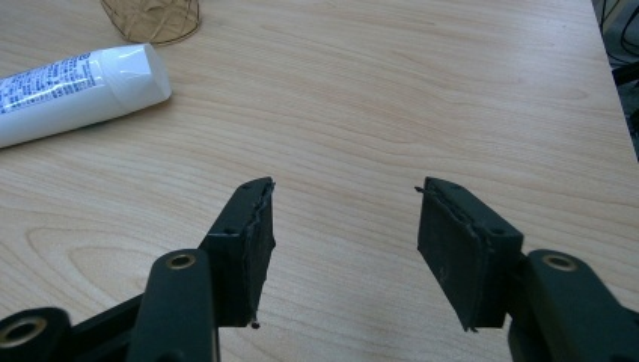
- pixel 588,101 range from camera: 22 centimeters
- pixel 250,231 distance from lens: 7 centimeters
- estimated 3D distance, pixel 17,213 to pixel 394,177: 20 centimeters
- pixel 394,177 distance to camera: 18 centimeters
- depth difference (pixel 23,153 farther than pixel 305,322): 6 centimeters
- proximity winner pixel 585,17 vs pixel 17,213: Pixel 17,213
